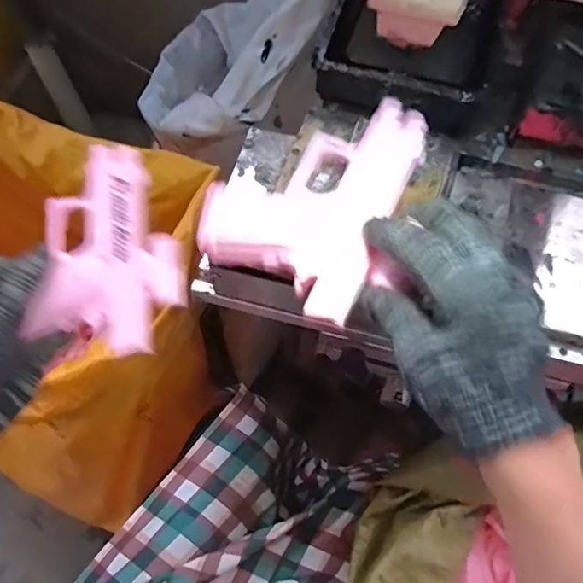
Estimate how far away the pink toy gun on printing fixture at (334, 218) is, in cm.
31.4
